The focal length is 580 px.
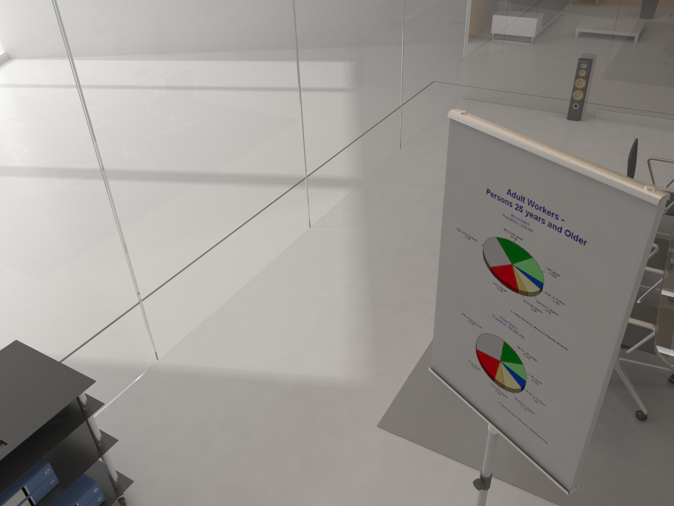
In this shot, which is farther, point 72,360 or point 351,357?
point 351,357

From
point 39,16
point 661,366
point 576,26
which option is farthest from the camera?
point 576,26

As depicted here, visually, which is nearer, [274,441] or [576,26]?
[274,441]

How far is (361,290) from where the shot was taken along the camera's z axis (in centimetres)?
443

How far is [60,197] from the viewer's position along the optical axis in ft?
9.53

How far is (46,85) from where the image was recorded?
269 cm

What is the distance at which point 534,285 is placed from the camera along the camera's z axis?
5.46 feet

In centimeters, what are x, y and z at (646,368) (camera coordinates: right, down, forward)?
(188, 70, 355)

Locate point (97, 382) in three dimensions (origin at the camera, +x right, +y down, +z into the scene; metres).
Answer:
(-1.41, 0.76, 3.45)

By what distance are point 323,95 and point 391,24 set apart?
1.31m

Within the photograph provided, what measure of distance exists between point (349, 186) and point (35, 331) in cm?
332

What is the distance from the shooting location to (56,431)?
8.28 ft

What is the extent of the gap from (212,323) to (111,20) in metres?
2.10

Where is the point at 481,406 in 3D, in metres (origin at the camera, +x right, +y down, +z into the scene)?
(0.52, 0.55, 2.10)

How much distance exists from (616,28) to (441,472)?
5.58 metres

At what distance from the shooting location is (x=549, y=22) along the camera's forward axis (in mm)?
6793

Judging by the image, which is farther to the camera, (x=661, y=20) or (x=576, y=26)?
(x=576, y=26)

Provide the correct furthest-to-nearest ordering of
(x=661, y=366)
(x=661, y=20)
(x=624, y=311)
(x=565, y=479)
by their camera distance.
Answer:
(x=661, y=20) > (x=661, y=366) > (x=565, y=479) > (x=624, y=311)

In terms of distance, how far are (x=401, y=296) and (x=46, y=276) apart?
2.41 m

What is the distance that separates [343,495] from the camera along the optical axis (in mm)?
3008

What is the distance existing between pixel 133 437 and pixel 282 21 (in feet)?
9.47

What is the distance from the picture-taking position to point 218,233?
4.07 m

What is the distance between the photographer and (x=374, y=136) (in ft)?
19.2
